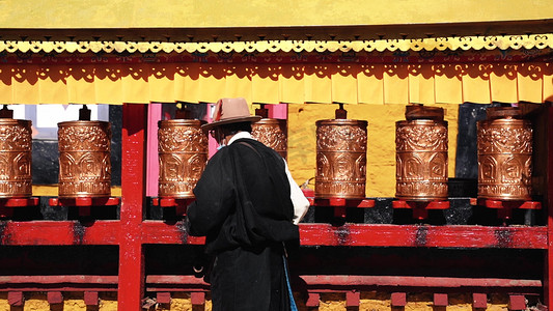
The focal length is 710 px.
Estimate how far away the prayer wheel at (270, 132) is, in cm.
466.4
